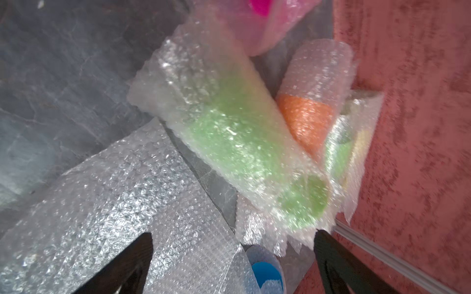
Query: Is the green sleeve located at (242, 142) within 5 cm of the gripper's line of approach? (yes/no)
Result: yes
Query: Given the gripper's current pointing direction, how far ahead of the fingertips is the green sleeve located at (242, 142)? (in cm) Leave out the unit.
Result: 6.4
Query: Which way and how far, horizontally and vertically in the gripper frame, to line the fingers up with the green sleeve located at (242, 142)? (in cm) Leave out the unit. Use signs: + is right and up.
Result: (0.7, 2.7)
